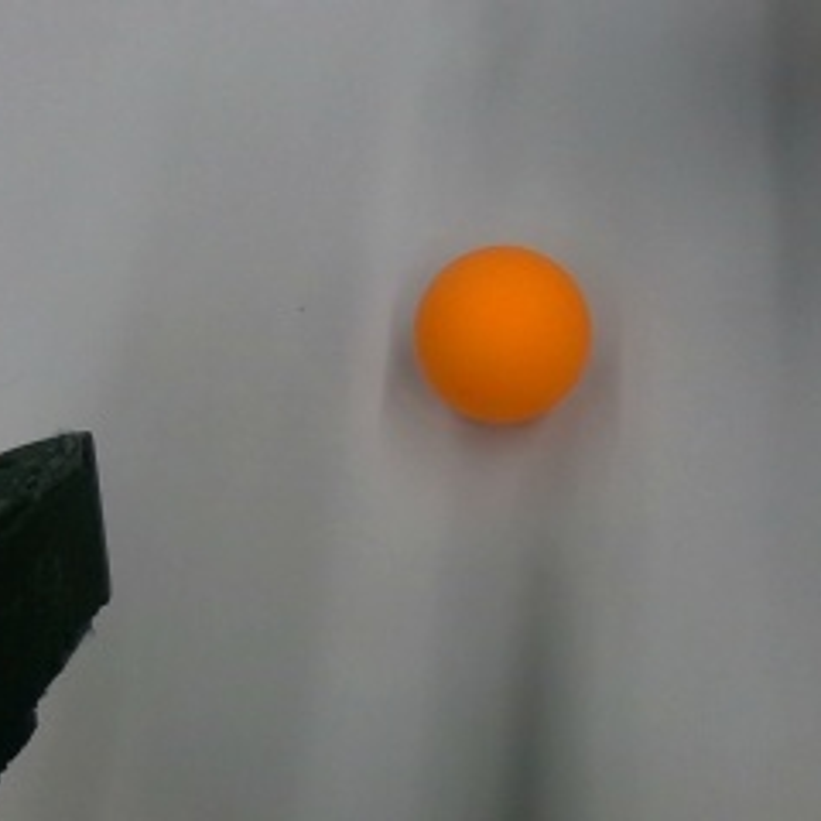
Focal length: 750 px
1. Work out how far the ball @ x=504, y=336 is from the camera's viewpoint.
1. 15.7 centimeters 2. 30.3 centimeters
1. 15.7 centimeters
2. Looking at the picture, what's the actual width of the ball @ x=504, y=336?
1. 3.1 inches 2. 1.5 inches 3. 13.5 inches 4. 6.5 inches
2. 1.5 inches
